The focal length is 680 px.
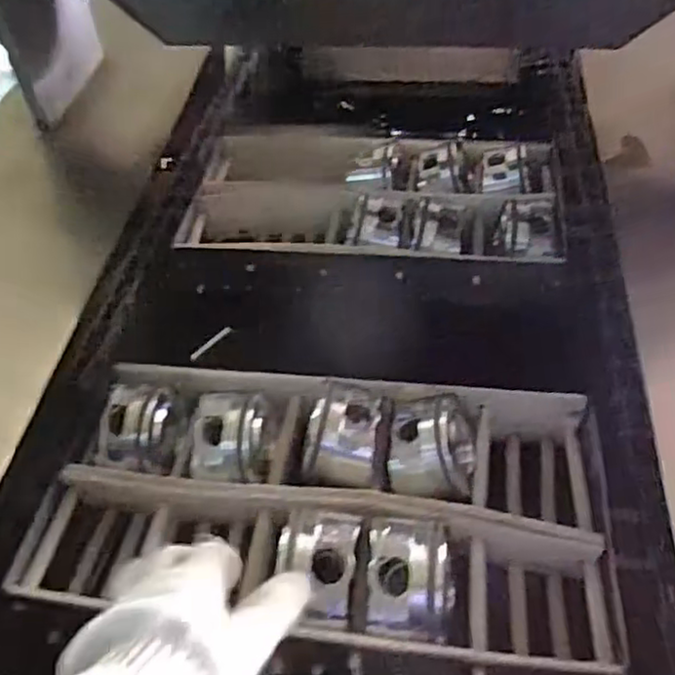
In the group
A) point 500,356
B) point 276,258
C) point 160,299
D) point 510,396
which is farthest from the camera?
point 160,299

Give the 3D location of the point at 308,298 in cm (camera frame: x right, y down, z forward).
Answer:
(-3.2, -4.3, 75.3)

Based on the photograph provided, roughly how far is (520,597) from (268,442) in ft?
0.762

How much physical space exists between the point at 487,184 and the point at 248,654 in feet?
1.909

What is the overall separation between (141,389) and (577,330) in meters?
0.411

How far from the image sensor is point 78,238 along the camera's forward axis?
85.7cm

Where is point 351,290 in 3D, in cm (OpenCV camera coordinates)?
(1.5, -5.1, 73.4)

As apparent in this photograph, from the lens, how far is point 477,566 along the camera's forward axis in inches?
19.33

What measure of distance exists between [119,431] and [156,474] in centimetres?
4.6

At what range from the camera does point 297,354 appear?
0.761m

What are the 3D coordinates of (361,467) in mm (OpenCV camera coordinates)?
(18, 101, 526)

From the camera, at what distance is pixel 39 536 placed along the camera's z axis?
519 mm

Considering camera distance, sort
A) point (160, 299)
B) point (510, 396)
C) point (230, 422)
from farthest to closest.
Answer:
point (160, 299) → point (510, 396) → point (230, 422)

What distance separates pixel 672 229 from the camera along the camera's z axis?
2.340 ft

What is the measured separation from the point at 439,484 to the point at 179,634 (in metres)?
0.247

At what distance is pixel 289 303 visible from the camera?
759mm

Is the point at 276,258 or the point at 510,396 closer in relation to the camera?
the point at 510,396

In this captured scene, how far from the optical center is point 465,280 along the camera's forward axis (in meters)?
0.700

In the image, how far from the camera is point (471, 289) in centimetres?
69.8

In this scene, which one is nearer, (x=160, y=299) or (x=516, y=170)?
(x=516, y=170)

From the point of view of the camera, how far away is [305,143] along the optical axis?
2.918 ft

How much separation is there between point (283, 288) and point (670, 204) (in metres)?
0.422

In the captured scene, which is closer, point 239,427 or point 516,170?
point 239,427
